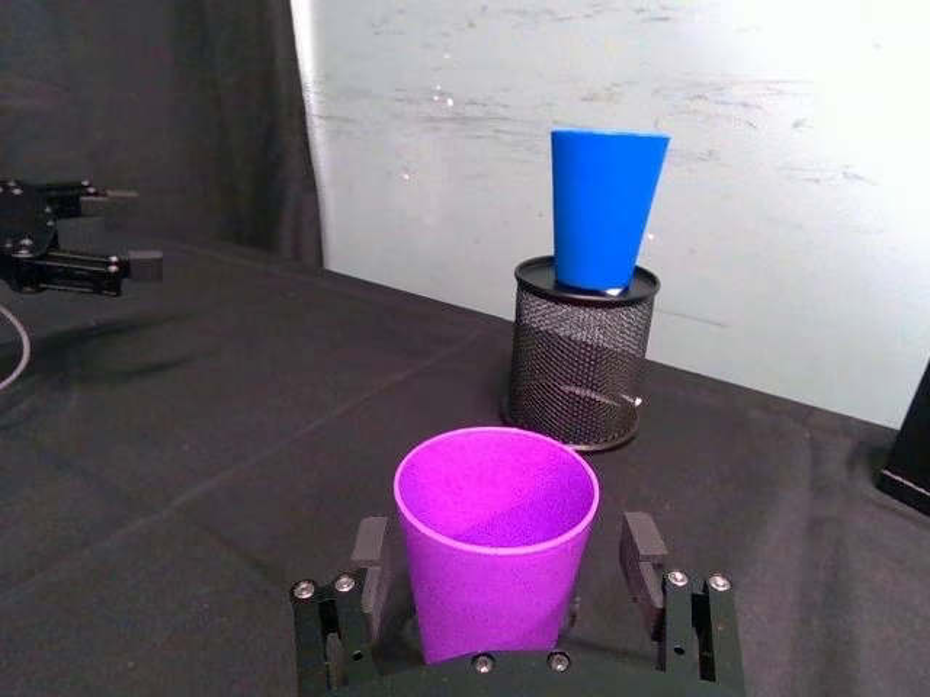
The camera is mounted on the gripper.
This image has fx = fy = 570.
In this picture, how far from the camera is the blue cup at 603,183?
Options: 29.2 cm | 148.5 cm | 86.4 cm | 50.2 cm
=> 29.2 cm
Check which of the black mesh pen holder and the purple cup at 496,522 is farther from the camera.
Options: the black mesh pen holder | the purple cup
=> the black mesh pen holder
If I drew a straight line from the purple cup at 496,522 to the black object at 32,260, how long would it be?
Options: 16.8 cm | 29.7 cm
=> 29.7 cm
